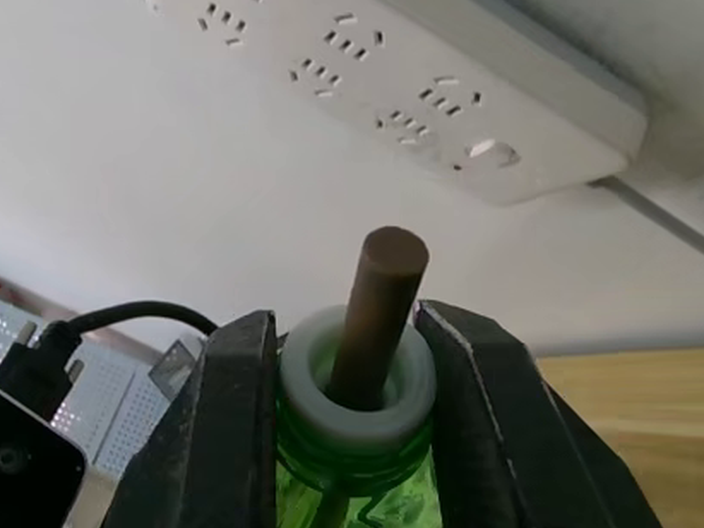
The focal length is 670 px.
Comparing the brown wick at (381, 288) and the spot at (5, 417), the smaller distance from the camera belongs to the brown wick at (381, 288).
Of the spot at (441, 451) and the spot at (679, 244), the one farther from the camera is the spot at (679, 244).
Relative to the camera, the spot at (216, 424) sits at a depth of 6.9 cm.
